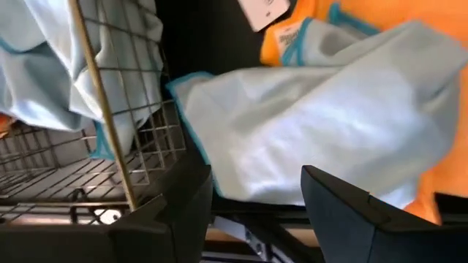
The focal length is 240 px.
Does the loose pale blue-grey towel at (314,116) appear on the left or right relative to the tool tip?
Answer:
right
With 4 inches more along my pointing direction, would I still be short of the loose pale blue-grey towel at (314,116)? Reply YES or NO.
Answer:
NO
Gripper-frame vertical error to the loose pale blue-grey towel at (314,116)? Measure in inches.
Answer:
up 0.4 inches
